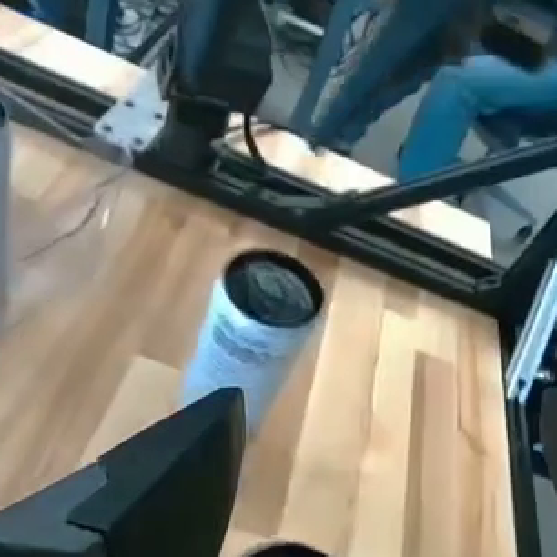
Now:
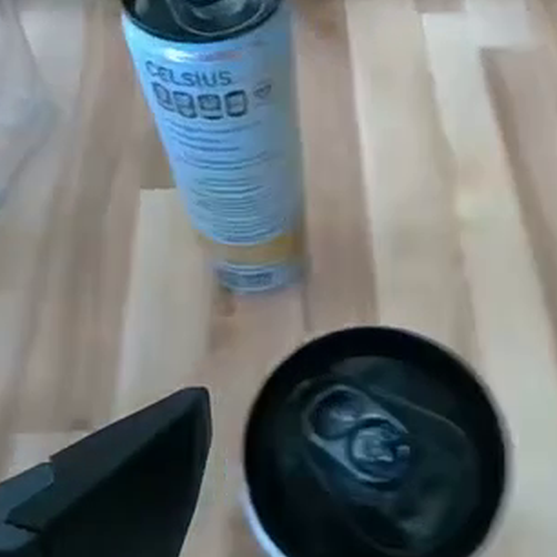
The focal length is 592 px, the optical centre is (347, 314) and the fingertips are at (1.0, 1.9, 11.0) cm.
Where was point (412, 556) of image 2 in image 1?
out of view
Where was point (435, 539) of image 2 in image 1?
out of view
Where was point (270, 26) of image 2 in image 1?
[303, 329]
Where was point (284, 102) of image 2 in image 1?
[287, 366]
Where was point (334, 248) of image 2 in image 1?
[265, 457]
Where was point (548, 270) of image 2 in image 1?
[412, 533]
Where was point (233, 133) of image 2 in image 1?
[248, 372]
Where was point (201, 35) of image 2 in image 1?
[262, 317]
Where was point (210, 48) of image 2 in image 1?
[264, 327]
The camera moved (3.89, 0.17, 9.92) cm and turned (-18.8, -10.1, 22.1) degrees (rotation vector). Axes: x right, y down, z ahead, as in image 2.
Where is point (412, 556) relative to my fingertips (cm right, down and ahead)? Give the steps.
Same point in image 1: out of view, so can't triangulate
Depth by eye ~ 11.2 cm
Right of the camera = (x - centre x) * depth / focal length = (412 - 347) * 11.2 / 592 = 1.2 cm
Down from the camera = (y - centre y) * depth / focal length = (556 - 314) * 11.2 / 592 = 4.6 cm
From the fingertips = (right, down, depth) - fingertips = (1.2, 4.6, 11.2) - (1.0, 1.9, 11.0) = (0.2, 2.7, 0.2) cm
Would the fingertips close on that exact spot? no
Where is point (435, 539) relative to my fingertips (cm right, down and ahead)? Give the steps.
Same point in image 1: out of view, so can't triangulate
Depth by eye ~ 11.3 cm
Right of the camera = (x - centre x) * depth / focal length = (435 - 347) * 11.3 / 592 = 1.7 cm
Down from the camera = (y - centre y) * depth / focal length = (539 - 314) * 11.3 / 592 = 4.3 cm
From the fingertips = (right, down, depth) - fingertips = (1.7, 4.3, 11.3) - (1.0, 1.9, 11.0) = (0.7, 2.4, 0.3) cm
Would the fingertips close on that exact spot? no
